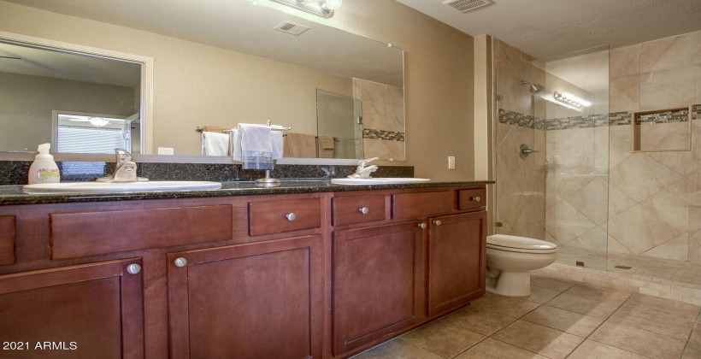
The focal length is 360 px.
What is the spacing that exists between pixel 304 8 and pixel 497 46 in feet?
6.56

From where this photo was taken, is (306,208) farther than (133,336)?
Yes

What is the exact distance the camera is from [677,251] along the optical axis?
324 centimetres

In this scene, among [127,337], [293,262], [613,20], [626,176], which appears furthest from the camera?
[626,176]

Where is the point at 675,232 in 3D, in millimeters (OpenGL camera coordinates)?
(2898, -468, -3250)

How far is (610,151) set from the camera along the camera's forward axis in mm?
3596

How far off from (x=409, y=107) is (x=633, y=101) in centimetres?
243

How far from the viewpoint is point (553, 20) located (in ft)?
9.26

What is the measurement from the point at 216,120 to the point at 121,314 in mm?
977

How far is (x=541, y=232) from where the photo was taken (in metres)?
3.47

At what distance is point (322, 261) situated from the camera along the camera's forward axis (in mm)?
1409

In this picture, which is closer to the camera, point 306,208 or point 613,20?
point 306,208

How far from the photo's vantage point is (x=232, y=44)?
179 cm

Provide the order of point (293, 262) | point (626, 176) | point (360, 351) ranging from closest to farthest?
point (293, 262), point (360, 351), point (626, 176)

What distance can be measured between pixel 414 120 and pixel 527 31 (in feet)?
4.35

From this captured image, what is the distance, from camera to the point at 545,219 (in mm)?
3508

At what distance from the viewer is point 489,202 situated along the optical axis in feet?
10.2

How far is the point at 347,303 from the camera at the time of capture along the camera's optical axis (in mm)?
1497

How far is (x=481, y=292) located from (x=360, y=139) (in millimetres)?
1205

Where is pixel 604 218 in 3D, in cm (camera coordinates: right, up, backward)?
(216, -33, -310)

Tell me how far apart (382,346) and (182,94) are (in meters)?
1.51

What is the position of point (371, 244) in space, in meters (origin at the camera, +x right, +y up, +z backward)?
(0.09, -0.28, -1.59)

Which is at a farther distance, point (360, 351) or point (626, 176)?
point (626, 176)
